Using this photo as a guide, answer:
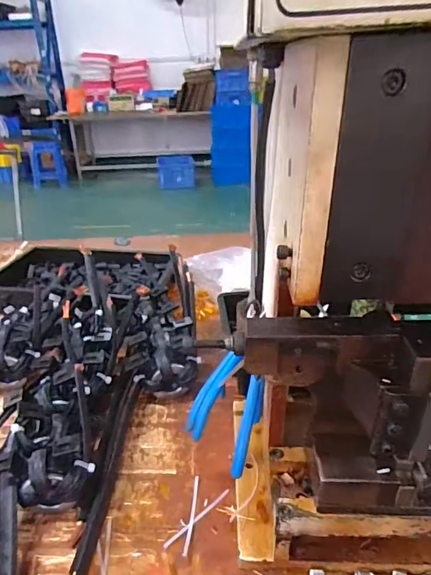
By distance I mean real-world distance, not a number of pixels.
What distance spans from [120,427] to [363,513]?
11.93 inches

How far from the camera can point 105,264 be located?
1.021 meters

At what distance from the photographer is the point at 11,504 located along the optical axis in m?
0.415

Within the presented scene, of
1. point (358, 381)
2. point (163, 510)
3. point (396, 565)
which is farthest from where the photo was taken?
point (163, 510)

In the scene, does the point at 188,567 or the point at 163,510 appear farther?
the point at 163,510

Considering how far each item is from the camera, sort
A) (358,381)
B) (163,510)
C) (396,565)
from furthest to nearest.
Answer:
(163,510)
(396,565)
(358,381)

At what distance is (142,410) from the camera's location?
0.620 meters

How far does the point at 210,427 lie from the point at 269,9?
1.592 feet

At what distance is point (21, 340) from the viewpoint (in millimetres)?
647

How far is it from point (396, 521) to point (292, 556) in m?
0.105

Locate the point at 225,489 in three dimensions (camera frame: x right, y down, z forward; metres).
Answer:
(0.012, 0.237, 0.490)

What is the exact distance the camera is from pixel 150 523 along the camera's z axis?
1.472ft

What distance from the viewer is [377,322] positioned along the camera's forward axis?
1.112 feet

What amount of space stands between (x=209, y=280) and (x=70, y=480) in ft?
1.948

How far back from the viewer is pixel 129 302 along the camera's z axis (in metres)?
0.739

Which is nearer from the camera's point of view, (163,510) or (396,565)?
(396,565)

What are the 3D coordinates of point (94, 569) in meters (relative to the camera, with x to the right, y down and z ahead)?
(-0.119, 0.278, 0.395)

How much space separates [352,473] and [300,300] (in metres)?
0.174

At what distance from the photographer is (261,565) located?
0.393 meters

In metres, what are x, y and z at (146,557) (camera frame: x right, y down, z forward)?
(-0.069, 0.273, 0.410)

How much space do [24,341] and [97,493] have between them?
12.13 inches

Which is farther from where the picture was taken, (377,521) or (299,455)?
(299,455)

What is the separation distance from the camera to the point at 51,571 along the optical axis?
39.6 centimetres
